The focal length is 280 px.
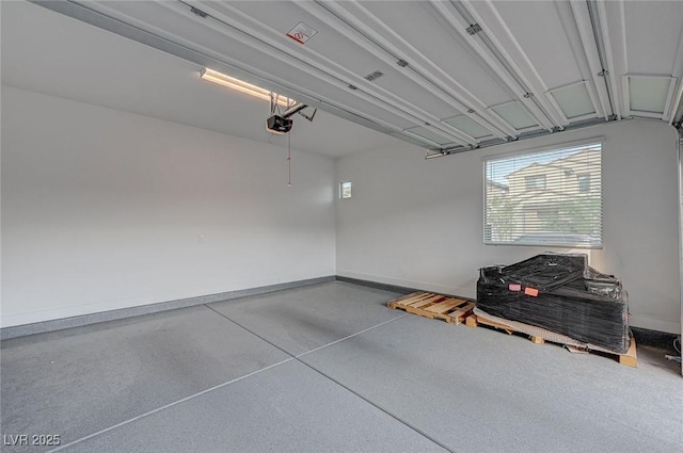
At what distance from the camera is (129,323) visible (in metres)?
3.96

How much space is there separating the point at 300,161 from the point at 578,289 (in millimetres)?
5257

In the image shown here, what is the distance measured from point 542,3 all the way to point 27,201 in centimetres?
553

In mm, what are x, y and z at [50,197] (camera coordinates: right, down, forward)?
(-3803, -377, 3703)

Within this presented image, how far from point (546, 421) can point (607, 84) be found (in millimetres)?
2804

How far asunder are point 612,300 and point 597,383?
843 mm

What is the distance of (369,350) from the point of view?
10.0 ft

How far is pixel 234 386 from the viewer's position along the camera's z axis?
238 centimetres

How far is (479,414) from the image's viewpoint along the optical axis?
2.01m

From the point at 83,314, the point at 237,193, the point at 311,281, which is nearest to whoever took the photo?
the point at 83,314

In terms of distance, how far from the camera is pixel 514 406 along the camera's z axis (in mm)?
2080

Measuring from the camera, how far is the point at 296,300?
516cm

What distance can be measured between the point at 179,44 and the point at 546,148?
433cm

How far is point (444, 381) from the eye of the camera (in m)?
2.43

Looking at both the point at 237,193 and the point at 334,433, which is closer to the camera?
the point at 334,433

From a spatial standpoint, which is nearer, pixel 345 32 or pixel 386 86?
pixel 345 32

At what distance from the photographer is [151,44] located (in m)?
1.92

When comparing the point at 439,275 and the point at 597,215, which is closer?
the point at 597,215

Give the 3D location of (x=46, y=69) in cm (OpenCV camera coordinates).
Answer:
(-319, -169, 306)

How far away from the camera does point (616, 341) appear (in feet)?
8.92

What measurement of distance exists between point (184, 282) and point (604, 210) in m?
6.10

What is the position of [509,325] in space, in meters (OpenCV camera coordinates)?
(2.02, 1.19, 3.41)

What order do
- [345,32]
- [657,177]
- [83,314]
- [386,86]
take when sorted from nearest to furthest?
1. [345,32]
2. [386,86]
3. [657,177]
4. [83,314]
